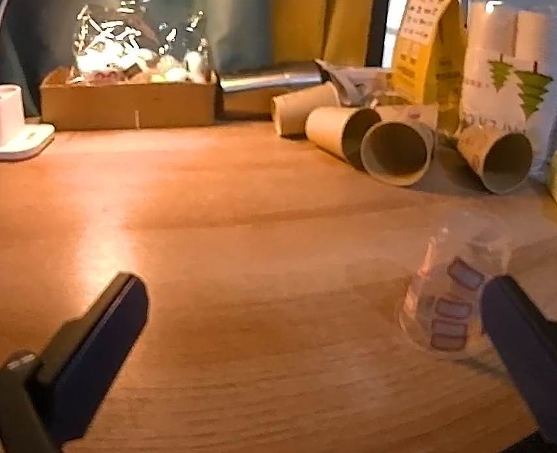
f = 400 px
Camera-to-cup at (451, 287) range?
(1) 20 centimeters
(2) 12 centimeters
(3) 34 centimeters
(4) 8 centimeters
1
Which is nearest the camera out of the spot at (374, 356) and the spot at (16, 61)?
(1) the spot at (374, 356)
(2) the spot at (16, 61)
1
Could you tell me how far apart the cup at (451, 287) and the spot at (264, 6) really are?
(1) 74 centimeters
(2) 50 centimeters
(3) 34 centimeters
2
